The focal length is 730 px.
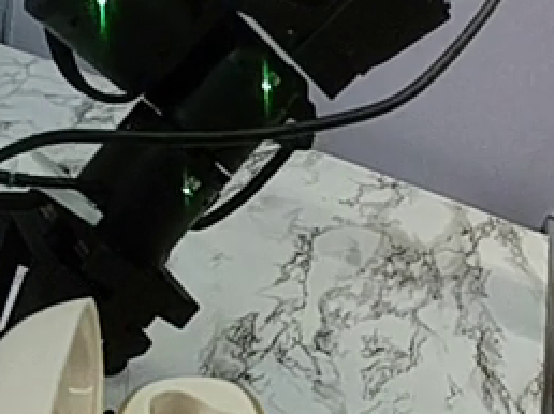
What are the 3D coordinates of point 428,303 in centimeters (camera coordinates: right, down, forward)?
(11.8, 7.5, 55.4)

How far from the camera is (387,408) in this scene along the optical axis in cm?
44.2

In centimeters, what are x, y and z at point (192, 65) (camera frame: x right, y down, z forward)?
(-3.6, -6.1, 30.8)

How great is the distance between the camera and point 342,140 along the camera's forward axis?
2.656 ft

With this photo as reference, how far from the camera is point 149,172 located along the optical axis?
12.13 inches

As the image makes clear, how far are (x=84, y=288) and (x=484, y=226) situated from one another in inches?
19.25

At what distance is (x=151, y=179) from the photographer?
30.8cm

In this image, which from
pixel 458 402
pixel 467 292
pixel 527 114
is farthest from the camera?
pixel 527 114

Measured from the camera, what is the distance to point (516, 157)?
74.8cm

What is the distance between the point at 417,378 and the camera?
0.47 m

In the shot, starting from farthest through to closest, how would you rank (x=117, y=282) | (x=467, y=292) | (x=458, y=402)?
(x=467, y=292) > (x=458, y=402) > (x=117, y=282)

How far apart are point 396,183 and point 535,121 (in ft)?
0.54

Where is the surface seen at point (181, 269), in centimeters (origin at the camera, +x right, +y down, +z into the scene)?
(-6.9, 4.5, 52.1)

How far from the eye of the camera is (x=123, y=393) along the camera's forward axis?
1.315ft

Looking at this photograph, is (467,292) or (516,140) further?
(516,140)

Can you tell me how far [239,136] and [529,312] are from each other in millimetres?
370

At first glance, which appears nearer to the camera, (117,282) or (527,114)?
(117,282)

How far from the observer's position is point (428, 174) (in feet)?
2.59

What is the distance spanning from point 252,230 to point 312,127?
0.28 m

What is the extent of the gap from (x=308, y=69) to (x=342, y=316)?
0.26 m

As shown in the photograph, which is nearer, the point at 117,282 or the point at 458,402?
the point at 117,282

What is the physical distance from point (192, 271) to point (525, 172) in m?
0.41

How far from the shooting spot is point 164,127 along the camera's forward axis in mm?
314
